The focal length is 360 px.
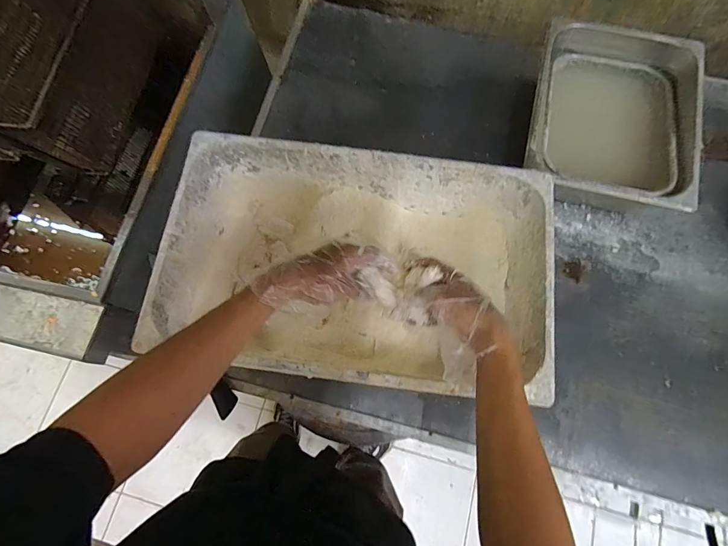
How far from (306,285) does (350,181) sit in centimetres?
27.0

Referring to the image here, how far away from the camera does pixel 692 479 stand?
0.53 metres

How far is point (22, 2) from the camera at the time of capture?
0.62m

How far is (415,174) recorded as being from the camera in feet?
1.82

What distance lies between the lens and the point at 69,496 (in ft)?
0.86

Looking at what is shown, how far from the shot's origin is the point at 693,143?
1.951 feet

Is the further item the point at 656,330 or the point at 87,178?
the point at 87,178

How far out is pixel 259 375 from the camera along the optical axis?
0.58 metres

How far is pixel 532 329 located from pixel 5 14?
978 millimetres

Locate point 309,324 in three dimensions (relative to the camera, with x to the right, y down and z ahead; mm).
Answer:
(-84, 80, 552)

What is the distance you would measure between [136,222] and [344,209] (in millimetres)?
345

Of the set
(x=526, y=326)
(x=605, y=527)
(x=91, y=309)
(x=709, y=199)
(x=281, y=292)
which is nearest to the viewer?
(x=281, y=292)

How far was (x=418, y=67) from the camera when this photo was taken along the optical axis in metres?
0.74

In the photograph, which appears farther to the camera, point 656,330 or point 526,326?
point 656,330

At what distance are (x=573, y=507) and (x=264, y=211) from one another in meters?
1.41

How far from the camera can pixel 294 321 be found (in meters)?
0.55

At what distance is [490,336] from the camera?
37.7cm

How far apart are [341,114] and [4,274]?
0.66 m

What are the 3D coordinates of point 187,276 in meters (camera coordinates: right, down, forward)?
(-0.263, 0.005, 0.539)

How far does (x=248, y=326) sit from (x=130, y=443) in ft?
0.43

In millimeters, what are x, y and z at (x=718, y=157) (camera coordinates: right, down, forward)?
(686, -223, 704)

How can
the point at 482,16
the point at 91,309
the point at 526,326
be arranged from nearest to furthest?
the point at 526,326
the point at 91,309
the point at 482,16
